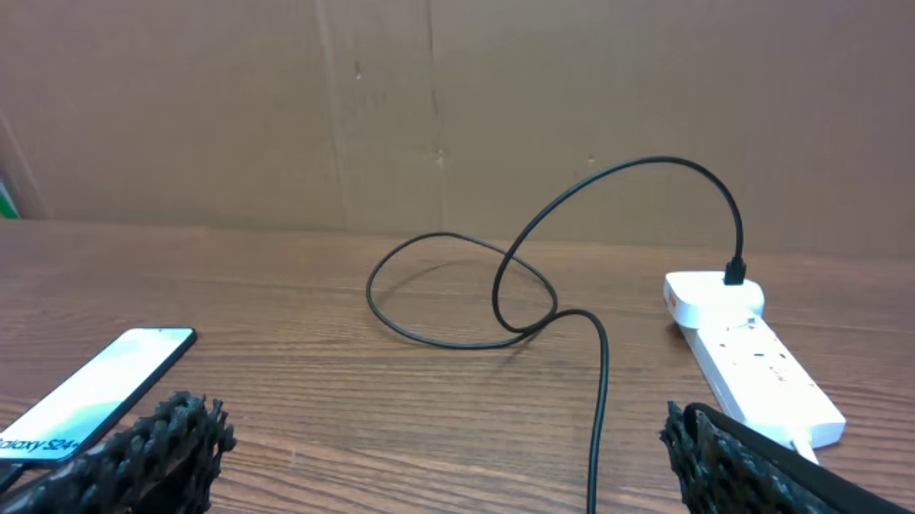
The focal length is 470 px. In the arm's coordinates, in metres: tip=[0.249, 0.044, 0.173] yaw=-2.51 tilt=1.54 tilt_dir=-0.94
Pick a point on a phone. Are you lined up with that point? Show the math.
Phone: at (77, 413)
Where the gripper would land if lowered straight down: below the picture
Gap right in the picture ~ -0.299 m
Gap up in the picture ~ 0.193 m
Picture right, in the arm's axes = (cos(yaw), sin(yaw)) = (cos(-2.51), sin(-2.51)) = (-0.807, -0.590)
Picture up, in the arm's axes = (-sin(yaw), cos(yaw)) = (0.590, -0.807)
Move = gap right * picture right + gap up * picture up = -0.299 * (-0.807, -0.590) + 0.193 * (0.590, -0.807) = (0.355, 0.021) m
Target = tip + move = (0.249, 0.044) + (0.355, 0.021) = (0.604, 0.065) m
Distance to move = sqrt(0.355**2 + 0.021**2) = 0.356 m
Lined up (within 0.02 m)? 0.356 >= 0.02, so no
